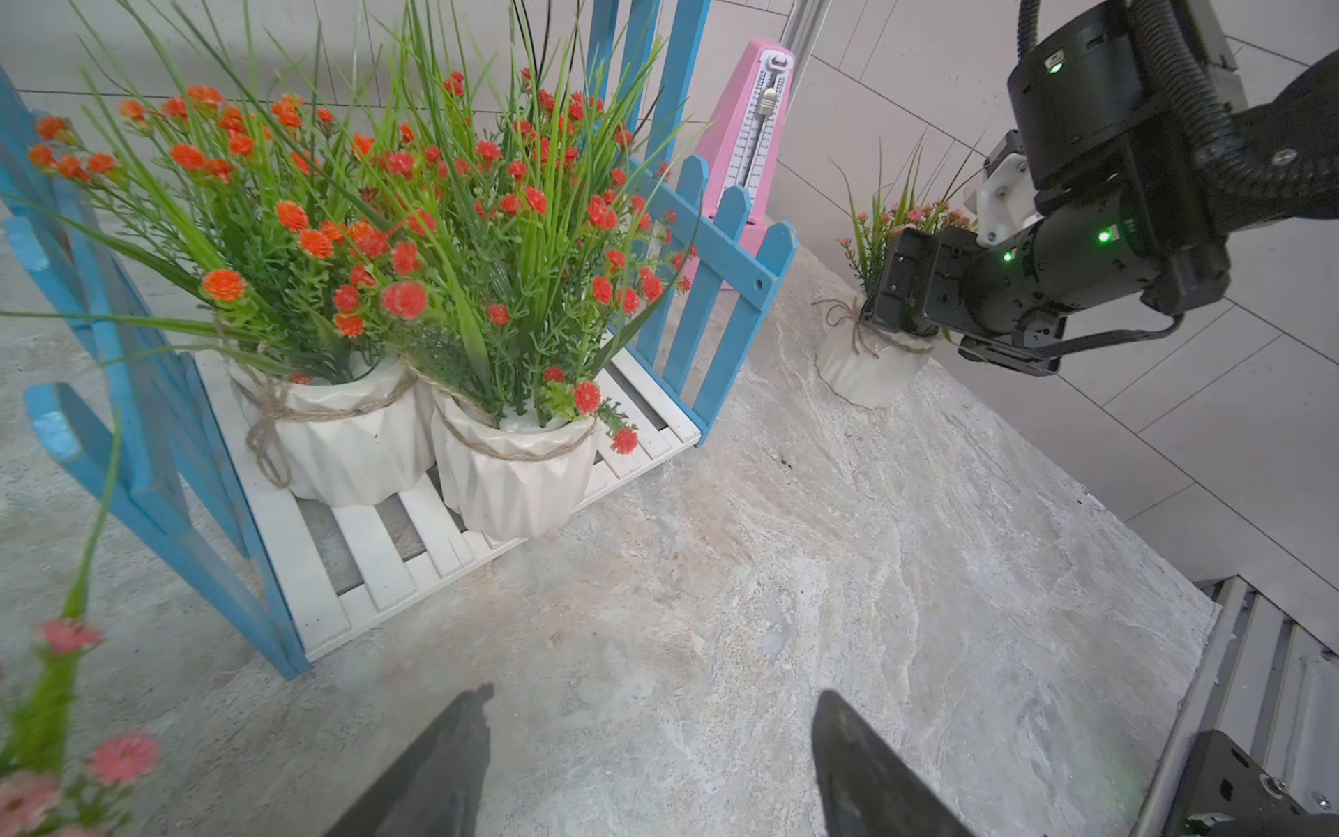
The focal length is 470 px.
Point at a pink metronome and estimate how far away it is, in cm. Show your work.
Pixel: (741, 141)
Edge pixels: (702, 136), (778, 149)
Apparent size = sqrt((778 - 702)^2 + (149 - 136)^2) = 77 px
True size ≈ 7.3 cm
Distance from the camera = focal length * true size / apparent size = 470 * 7.3 / 77 = 44.6 cm
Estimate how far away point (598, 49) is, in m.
0.301
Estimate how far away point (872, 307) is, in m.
0.381
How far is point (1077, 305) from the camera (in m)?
0.263
